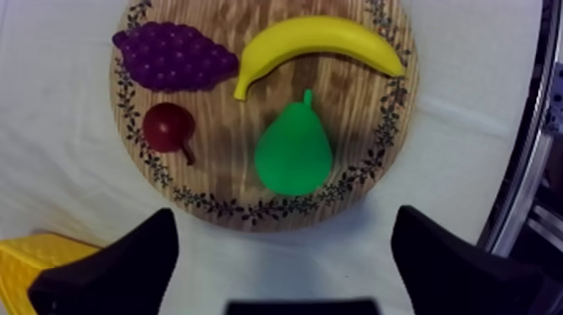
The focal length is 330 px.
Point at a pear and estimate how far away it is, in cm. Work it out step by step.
Position in the image: (291, 155)
Edge pixels: (278, 115), (306, 193)
Apparent span = sqrt((306 - 278)^2 + (193 - 115)^2) = 83 px
Physical span ≈ 7.6 cm
Distance from the camera = focal length * physical span / apparent span = 330 * 7.6 / 83 = 30.2 cm
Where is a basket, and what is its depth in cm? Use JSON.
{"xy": [33, 259], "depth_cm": 30.2}
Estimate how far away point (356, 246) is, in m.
0.35
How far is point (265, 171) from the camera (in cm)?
29.4
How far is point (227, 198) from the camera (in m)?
0.35
